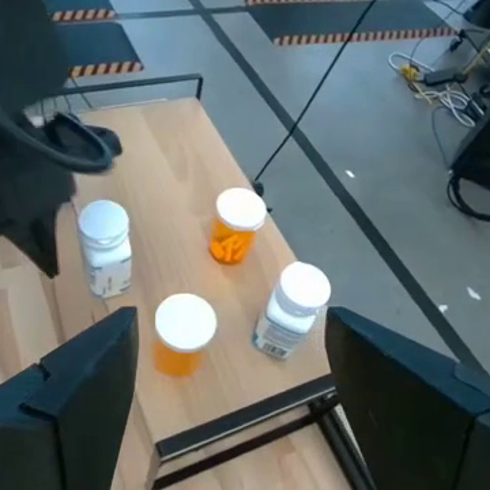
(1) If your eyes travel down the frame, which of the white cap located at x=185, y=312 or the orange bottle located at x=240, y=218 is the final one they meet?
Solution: The white cap
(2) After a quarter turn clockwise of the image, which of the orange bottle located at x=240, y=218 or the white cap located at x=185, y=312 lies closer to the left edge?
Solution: The white cap
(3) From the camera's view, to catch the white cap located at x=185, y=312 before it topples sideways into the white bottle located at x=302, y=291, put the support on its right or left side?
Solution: Right
